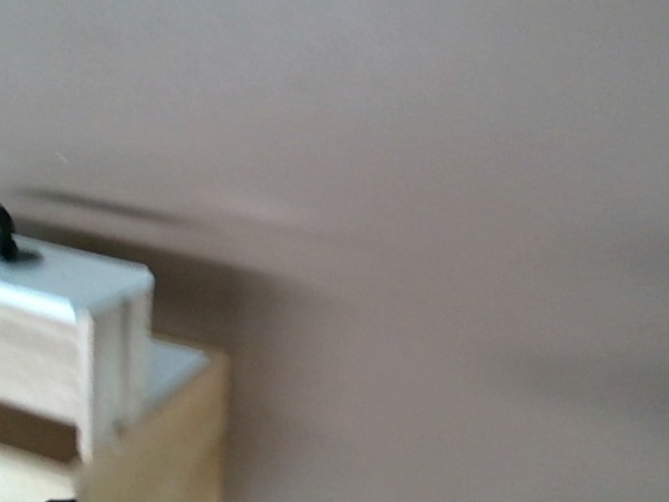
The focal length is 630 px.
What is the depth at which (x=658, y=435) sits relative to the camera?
0.444m

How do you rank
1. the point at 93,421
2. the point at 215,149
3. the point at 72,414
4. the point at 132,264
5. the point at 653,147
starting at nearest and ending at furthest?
the point at 93,421
the point at 653,147
the point at 72,414
the point at 215,149
the point at 132,264

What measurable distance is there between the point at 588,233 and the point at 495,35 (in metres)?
0.144

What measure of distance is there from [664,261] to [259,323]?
0.299 metres

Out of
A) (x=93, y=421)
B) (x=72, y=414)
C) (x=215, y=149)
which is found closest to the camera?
(x=93, y=421)

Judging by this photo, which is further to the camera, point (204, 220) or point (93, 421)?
point (204, 220)

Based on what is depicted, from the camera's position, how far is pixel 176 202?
20.16 inches

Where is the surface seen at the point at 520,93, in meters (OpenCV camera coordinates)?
(0.120, -0.101, 0.419)

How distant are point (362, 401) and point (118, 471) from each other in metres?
0.200

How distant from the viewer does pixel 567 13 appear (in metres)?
0.400

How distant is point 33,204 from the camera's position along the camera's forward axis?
0.555 meters

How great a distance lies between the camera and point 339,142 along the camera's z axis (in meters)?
0.461

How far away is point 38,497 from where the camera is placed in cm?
35.6

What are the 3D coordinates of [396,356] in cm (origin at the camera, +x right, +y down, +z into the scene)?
(4.8, 8.2, 48.9)

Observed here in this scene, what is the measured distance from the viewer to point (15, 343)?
1.447 ft

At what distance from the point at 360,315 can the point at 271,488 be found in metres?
0.192

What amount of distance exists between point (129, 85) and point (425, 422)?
1.163 feet

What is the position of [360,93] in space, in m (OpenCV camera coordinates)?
(0.018, -0.109, 0.448)

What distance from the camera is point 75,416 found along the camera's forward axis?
0.438 m

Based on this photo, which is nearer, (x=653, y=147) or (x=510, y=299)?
(x=653, y=147)

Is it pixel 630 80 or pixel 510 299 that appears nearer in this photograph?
pixel 630 80

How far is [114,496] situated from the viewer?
38.9cm

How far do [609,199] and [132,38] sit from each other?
0.366m
